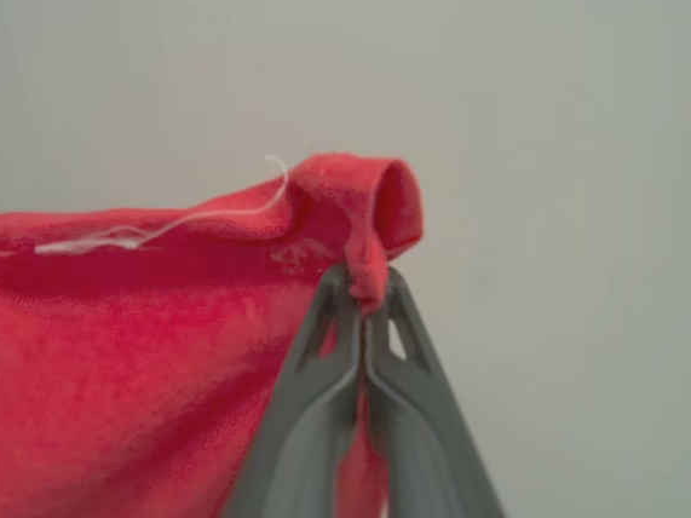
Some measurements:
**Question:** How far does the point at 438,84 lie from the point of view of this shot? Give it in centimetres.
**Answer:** 35.8 centimetres

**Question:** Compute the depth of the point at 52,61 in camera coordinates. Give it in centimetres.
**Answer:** 42.3 centimetres

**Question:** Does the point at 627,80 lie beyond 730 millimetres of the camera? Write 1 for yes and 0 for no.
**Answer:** 0

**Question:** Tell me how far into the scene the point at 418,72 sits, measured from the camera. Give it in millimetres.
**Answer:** 362 millimetres

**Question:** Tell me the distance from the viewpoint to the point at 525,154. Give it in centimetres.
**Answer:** 35.1 centimetres

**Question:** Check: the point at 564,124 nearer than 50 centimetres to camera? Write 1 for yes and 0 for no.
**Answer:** 1

